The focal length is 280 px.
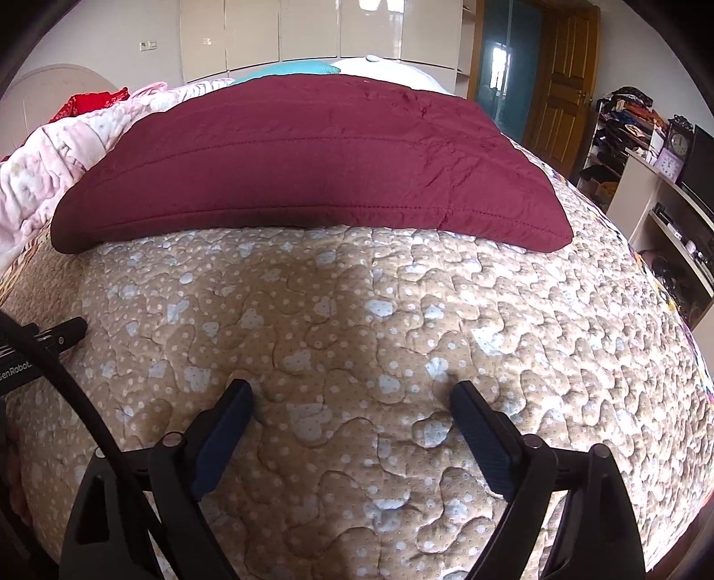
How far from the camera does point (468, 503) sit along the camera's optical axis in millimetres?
77

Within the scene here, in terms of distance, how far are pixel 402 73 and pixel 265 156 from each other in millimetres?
809

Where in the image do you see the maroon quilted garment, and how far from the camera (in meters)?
[285,164], 0.139 meters

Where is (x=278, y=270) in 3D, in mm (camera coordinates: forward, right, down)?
(156, -43, -21)

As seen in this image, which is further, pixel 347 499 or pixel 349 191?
pixel 349 191

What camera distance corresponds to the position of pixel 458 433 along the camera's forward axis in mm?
98

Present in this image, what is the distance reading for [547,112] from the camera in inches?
65.66

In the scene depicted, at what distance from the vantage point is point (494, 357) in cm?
12.0

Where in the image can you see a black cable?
(80, 401)

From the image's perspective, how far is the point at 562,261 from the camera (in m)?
0.171

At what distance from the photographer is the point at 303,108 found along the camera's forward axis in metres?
0.167

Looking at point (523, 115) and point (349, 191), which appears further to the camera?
point (523, 115)

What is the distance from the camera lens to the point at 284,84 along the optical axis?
22.0 cm

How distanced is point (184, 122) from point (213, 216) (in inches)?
4.38

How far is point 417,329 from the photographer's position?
0.429ft

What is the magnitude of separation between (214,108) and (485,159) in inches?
8.54

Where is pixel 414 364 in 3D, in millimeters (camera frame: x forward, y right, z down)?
(118, 27, 26)

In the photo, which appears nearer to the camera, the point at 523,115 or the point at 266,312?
the point at 266,312

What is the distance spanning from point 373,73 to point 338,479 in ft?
3.037
